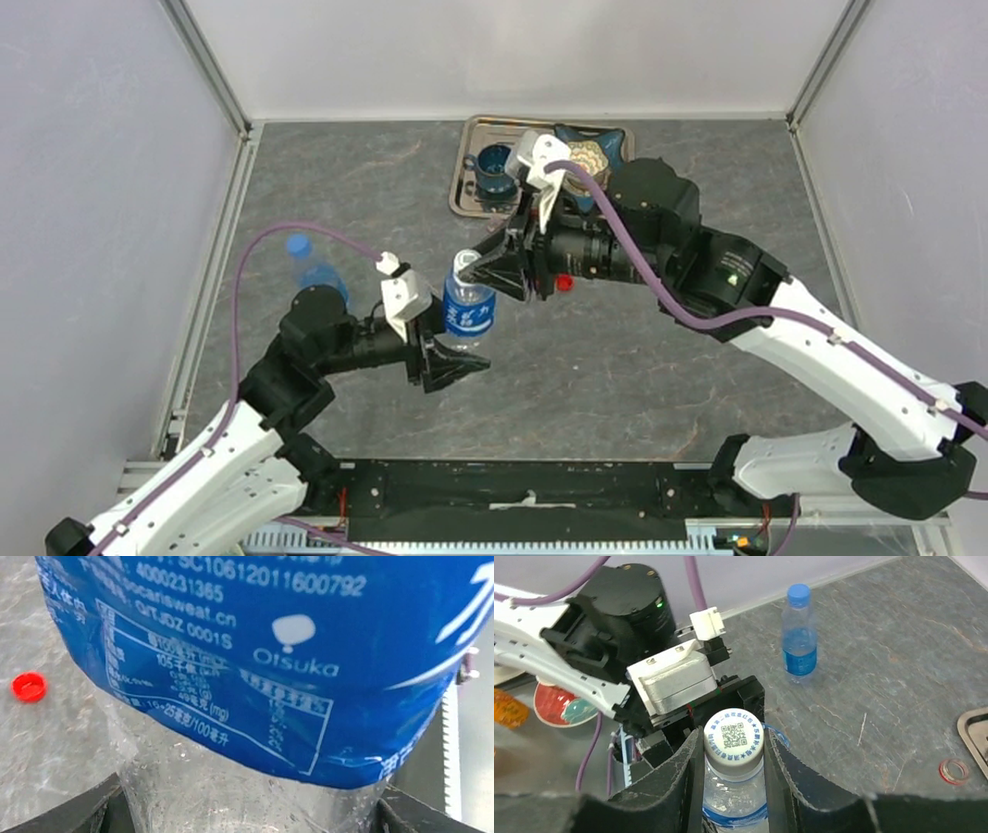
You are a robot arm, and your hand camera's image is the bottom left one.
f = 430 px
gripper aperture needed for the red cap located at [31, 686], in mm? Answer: 33 mm wide.
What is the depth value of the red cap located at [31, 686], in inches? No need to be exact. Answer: Depth: 16 in.
